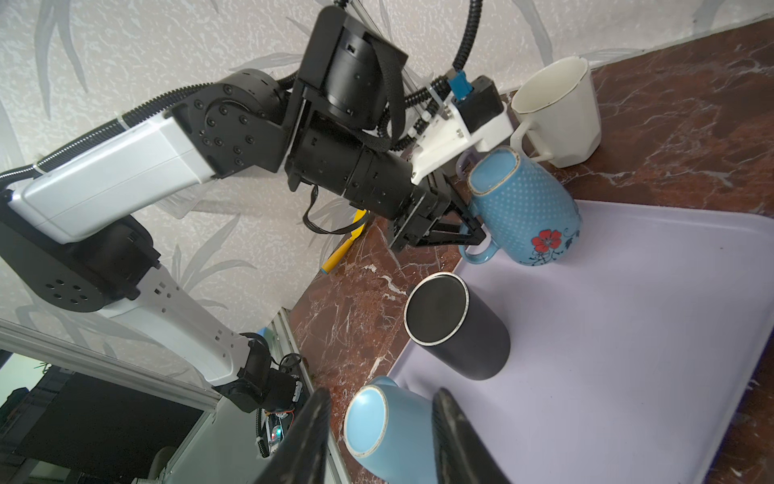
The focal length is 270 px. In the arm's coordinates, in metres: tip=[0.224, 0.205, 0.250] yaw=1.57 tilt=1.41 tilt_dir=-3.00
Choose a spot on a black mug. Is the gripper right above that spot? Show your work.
Black mug: pixel (452, 325)
Going straight down, the gripper lands: below the picture
Offset right in the picture: about -0.023 m
Offset up in the picture: about 0.114 m
Picture right, in the arm's axes = (cos(yaw), sin(yaw)) = (cos(1.57), sin(1.57)) = (0.001, 1.000)
Picture up, in the arm's axes = (-sin(yaw), cos(yaw)) = (-1.000, 0.001)
Move = offset right * picture right + offset up * picture up = -0.023 * (0.001, 1.000) + 0.114 * (-1.000, 0.001) = (-0.114, -0.023) m
New position = tip + move = (0.224, 0.205) + (-0.114, -0.023) = (0.110, 0.182) m
Distance to move = sqrt((-0.114)^2 + (-0.023)^2) = 0.116 m
Lined up (within 0.02 m)? 0.116 >= 0.02, so no
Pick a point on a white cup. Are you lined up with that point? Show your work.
White cup: pixel (554, 106)
Going straight down, the gripper lands: below the picture
Offset right in the picture: about 0.170 m
Offset up in the picture: about 0.296 m
Picture right, in the arm's axes = (cos(yaw), sin(yaw)) = (cos(1.57), sin(1.57)) = (0.001, 1.000)
Picture up, in the arm's axes = (-sin(yaw), cos(yaw)) = (-1.000, 0.001)
Move = offset right * picture right + offset up * picture up = 0.170 * (0.001, 1.000) + 0.296 * (-1.000, 0.001) = (-0.296, 0.170) m
New position = tip + move = (0.224, 0.205) + (-0.296, 0.170) = (-0.072, 0.375) m
Distance to move = sqrt((-0.296)^2 + 0.170^2) = 0.341 m
Lined up (within 0.02 m)? 0.341 >= 0.02, so no
